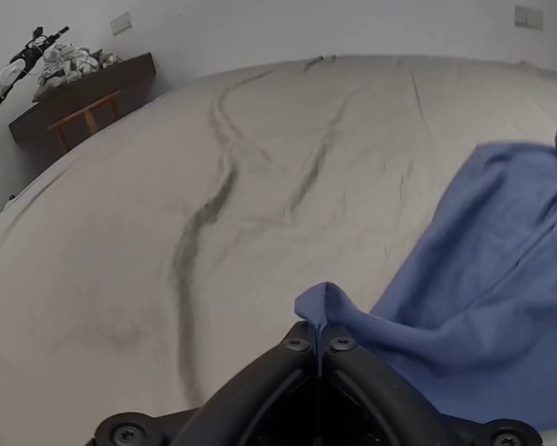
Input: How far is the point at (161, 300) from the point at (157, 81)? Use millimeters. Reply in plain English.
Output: The distance is about 1616 millimeters.
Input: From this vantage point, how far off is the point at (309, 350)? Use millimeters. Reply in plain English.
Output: Around 87 millimeters.
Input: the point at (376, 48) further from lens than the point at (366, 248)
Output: yes
